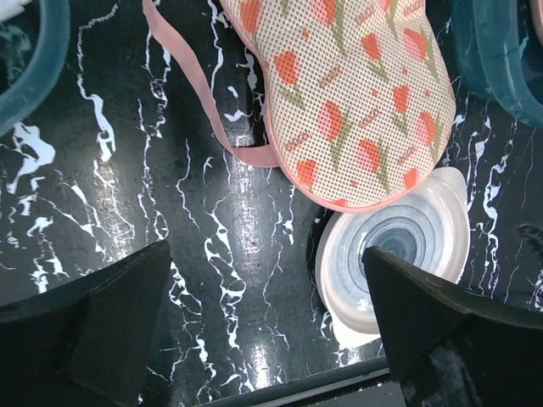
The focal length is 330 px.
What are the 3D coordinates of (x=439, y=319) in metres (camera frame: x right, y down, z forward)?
(0.042, 0.029, 0.083)

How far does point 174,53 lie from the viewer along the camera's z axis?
0.265m

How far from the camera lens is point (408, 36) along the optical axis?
0.278m

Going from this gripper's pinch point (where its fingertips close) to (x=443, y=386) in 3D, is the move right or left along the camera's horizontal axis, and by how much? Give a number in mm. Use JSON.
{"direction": "right", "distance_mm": 43}

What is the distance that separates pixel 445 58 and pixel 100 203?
1.177 feet

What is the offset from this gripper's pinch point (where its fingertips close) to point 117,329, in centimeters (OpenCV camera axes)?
(-4.4, 1.7, -5.2)

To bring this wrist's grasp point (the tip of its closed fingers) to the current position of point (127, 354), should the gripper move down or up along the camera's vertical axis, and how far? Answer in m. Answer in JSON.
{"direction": "down", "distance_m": 0.028}

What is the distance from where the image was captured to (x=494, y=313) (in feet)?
0.252

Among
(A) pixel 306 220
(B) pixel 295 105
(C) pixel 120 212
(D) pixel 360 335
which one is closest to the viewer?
(B) pixel 295 105

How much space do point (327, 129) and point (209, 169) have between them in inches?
4.33

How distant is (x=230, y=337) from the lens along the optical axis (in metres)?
0.350

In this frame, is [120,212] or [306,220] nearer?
[120,212]

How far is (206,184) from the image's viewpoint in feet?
0.985

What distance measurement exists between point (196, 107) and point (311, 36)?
0.109m

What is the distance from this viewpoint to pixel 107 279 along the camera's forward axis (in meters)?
0.095

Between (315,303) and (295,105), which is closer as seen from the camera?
(295,105)

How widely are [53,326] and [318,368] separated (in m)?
0.382

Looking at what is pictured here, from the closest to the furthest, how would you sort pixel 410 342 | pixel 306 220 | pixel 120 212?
pixel 410 342 < pixel 120 212 < pixel 306 220

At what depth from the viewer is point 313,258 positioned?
0.352 m

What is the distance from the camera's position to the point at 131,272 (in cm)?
10.6

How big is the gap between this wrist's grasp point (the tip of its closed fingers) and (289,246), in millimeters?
194

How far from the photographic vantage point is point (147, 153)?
0.917ft

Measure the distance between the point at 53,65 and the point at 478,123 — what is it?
0.398 metres

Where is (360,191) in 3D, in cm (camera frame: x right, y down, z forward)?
(7.5, -1.3, 28.5)

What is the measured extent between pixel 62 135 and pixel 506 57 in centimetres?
35.3

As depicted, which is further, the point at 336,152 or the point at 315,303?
the point at 315,303

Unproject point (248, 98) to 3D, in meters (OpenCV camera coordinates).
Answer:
(-0.022, -0.095, 0.291)
